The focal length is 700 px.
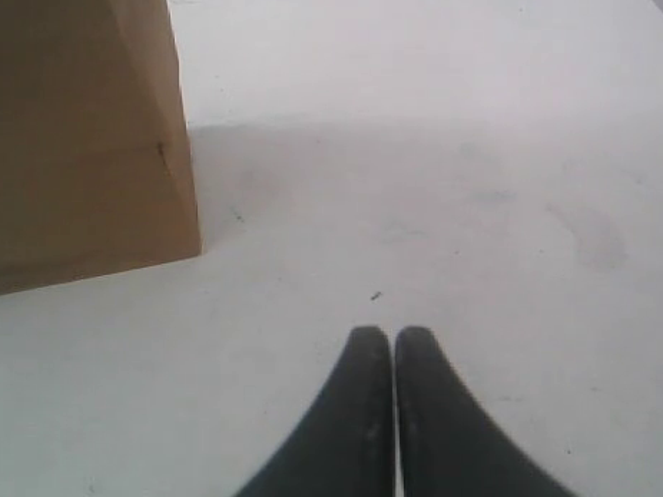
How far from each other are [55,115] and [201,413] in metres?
0.140

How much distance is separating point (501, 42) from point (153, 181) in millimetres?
348

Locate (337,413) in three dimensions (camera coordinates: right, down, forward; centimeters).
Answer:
(0.1, 2.1, 9.1)

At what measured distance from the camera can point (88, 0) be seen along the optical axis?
0.907 ft

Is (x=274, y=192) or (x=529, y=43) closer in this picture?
(x=274, y=192)

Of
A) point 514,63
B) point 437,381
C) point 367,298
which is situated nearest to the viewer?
point 437,381

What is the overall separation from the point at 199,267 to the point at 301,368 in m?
0.091

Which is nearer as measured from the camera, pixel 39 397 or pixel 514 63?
pixel 39 397

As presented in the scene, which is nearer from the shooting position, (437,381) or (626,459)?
(437,381)

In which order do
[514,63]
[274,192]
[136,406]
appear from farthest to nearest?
[514,63]
[274,192]
[136,406]

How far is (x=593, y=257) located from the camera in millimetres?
366

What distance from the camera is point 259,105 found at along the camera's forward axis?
20.15 inches

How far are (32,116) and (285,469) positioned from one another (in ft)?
0.873

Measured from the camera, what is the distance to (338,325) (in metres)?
0.342

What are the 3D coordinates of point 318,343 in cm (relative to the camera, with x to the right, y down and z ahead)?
(-0.6, 4.4, 33.5)

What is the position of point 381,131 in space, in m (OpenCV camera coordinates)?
(0.034, -0.080, 0.475)

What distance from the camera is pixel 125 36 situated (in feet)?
0.958

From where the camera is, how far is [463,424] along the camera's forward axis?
0.282 feet

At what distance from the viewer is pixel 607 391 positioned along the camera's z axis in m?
0.303

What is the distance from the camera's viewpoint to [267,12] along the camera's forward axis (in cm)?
64.5

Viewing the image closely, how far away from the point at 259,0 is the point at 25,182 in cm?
40.4

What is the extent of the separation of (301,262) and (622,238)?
0.174 metres

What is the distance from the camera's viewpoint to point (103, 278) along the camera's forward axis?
1.243 feet
